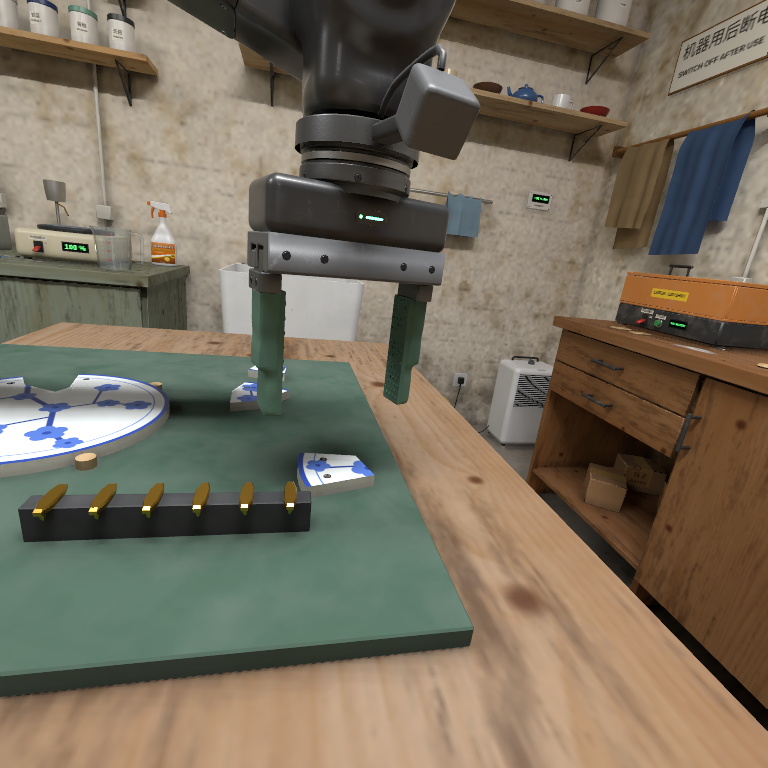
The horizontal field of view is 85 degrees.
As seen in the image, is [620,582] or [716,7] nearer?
[620,582]

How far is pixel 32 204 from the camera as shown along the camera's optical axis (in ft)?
6.131

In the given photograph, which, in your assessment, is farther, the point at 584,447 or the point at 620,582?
the point at 584,447

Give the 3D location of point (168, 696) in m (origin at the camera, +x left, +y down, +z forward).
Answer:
(0.083, 0.121, 0.163)

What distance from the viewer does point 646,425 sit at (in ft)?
4.251

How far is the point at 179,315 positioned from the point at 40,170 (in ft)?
2.703

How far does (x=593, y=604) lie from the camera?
0.764 feet

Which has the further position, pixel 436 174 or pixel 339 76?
pixel 436 174

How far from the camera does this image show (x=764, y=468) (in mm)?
970

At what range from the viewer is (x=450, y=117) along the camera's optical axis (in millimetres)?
156

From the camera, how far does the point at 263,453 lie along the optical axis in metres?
0.330

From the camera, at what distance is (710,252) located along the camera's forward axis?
176.8cm

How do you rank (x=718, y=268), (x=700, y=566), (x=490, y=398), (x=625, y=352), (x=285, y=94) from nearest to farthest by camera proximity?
(x=700, y=566), (x=625, y=352), (x=718, y=268), (x=285, y=94), (x=490, y=398)

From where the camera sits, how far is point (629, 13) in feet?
6.947

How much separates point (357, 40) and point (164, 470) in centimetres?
27.7

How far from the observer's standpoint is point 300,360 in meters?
0.600

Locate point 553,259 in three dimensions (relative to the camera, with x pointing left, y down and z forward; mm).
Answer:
(-989, -726, 2452)

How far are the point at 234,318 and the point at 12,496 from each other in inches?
57.70

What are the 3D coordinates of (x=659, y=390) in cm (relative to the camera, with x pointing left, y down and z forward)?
(-82.3, 1.9, 125.6)

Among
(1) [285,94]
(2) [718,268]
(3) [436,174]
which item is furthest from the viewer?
(3) [436,174]

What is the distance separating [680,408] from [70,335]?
1430 mm

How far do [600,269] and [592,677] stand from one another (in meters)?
2.599

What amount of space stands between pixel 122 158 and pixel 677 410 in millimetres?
2382
